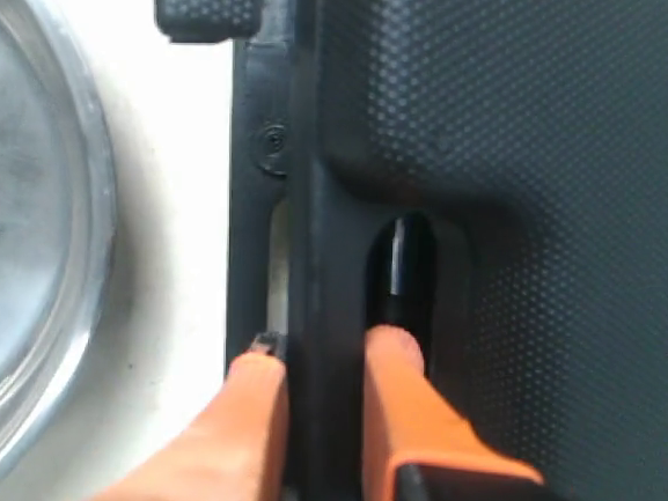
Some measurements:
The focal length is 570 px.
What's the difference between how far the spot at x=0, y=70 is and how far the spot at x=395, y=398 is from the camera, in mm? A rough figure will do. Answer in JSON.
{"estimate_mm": 104}

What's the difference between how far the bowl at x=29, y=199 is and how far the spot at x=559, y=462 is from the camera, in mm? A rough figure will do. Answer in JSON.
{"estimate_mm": 98}

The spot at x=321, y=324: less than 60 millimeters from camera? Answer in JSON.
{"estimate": false}

